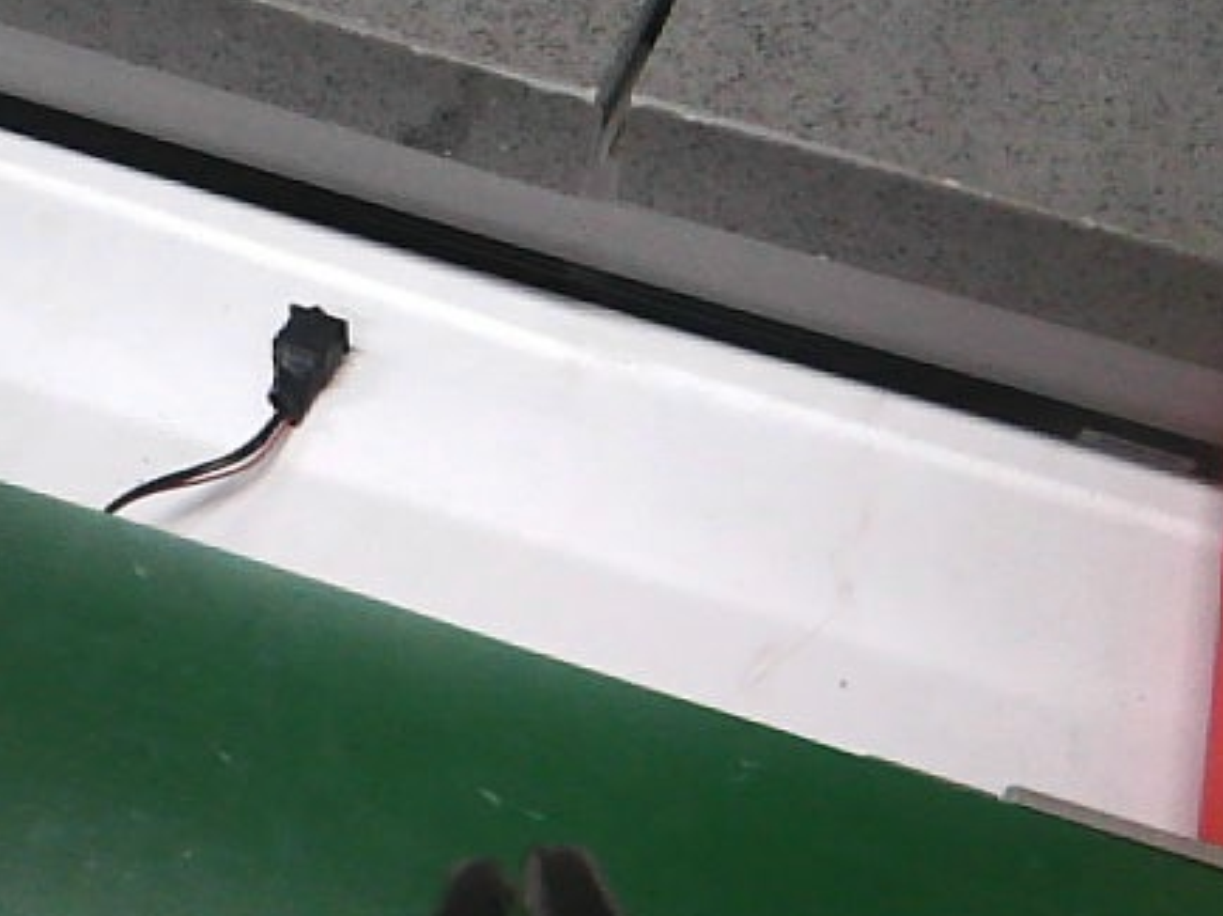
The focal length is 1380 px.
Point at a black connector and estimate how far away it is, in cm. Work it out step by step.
Location: (314, 339)
Opposite edges: (277, 406), (329, 313)
Size in pixels = √((329 − 277)² + (406 − 313)²) = 107 px
Actual size ≈ 3.7 cm
Distance from the camera = focal length × actual size / size in pixels = 1380 × 3.7 / 107 = 47.7 cm
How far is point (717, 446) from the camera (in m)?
0.451
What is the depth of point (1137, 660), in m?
0.416
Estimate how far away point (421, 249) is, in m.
0.495
